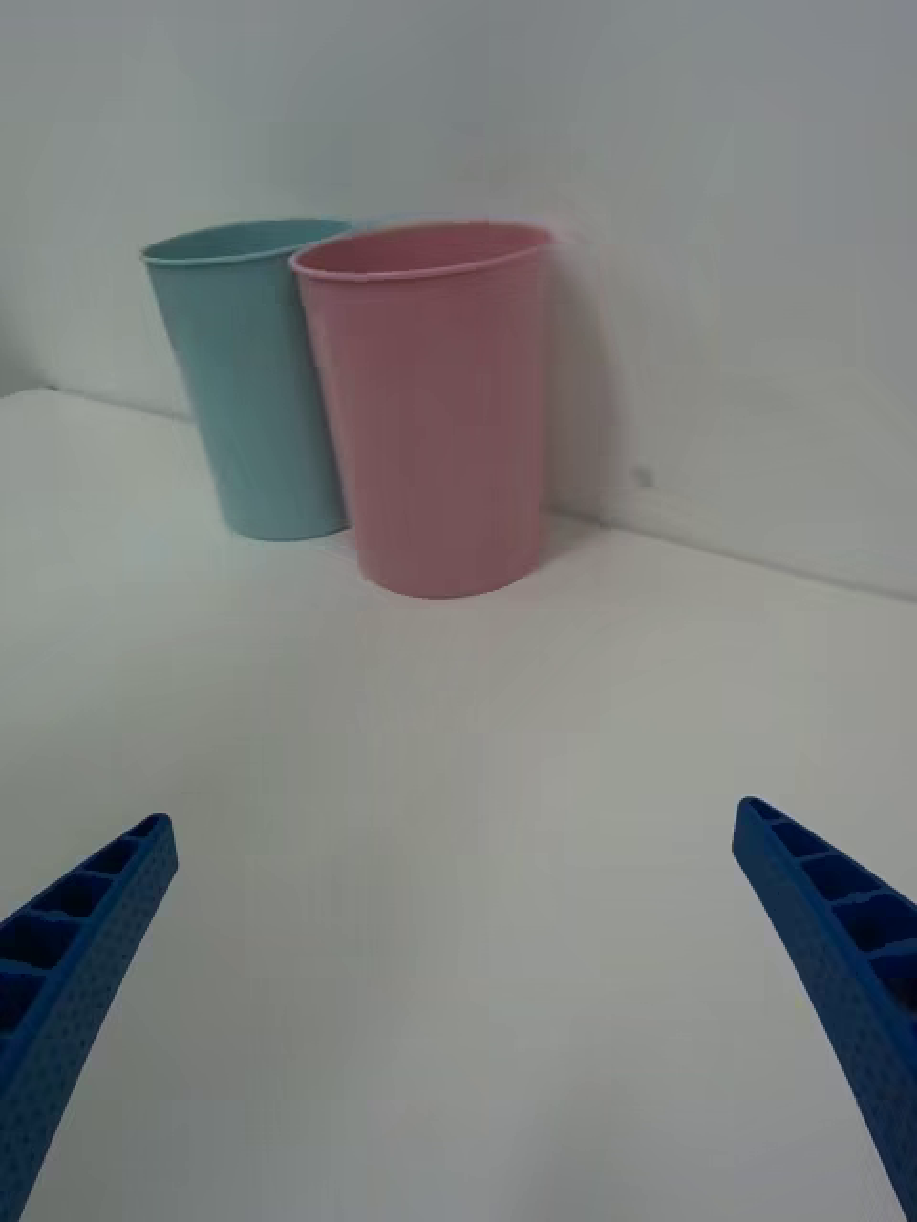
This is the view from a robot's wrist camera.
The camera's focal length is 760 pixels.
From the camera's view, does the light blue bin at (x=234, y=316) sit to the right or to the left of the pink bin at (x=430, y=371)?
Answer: left
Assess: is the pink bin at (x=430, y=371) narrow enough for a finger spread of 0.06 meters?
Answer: No
